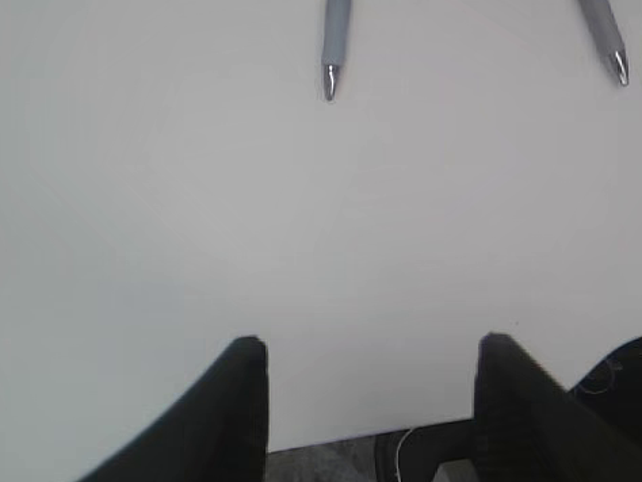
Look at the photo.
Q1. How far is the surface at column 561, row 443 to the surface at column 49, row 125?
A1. It comes to 30.2 centimeters.

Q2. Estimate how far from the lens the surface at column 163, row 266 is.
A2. The surface at column 163, row 266 sits about 32.0 centimeters away.

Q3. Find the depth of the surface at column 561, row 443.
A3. Somewhere near 8.2 centimeters.

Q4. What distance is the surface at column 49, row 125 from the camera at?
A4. Somewhere near 32.6 centimeters.

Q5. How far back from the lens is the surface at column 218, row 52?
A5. The camera is 32.5 centimeters from the surface at column 218, row 52.

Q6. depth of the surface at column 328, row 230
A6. Its depth is about 31.7 centimeters.

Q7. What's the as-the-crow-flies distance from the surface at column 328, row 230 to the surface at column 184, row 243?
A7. Roughly 6.8 centimeters in a straight line.

